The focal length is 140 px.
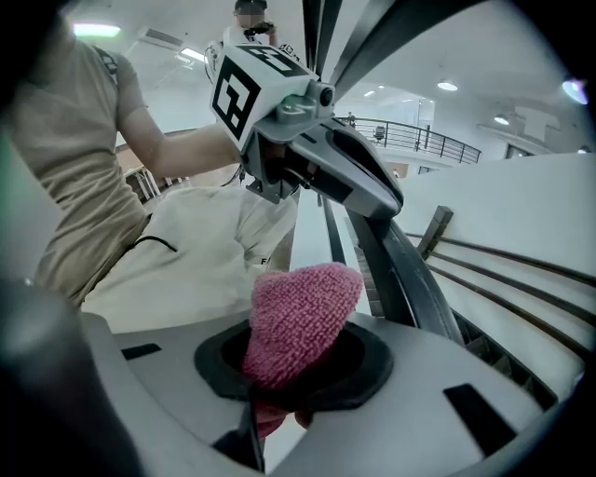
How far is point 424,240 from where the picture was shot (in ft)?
4.696

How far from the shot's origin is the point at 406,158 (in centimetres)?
378.8

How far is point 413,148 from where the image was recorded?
381.1 cm

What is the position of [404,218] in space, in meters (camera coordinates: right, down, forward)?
(1.851, -0.300, 2.019)

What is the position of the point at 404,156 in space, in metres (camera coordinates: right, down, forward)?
(3.768, -2.754, 3.728)

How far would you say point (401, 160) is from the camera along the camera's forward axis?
3889 mm

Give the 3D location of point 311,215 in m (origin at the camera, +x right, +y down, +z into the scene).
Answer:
(0.093, -0.114, 0.772)

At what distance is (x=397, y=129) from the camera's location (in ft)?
12.043

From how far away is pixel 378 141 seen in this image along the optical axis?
13.712 feet

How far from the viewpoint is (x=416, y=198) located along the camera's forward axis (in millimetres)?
1692

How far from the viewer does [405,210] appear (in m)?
1.983

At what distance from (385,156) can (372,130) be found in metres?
1.302

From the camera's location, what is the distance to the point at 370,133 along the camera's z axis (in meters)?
4.245
